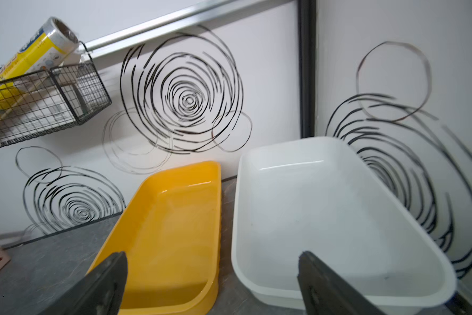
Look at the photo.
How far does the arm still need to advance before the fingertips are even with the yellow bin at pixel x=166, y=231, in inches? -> About 10.3 inches
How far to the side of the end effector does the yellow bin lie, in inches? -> Left by 4.5 inches
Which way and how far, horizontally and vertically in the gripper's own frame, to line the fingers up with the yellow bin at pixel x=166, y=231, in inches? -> Left by 4.5 inches, then down by 10.3 inches
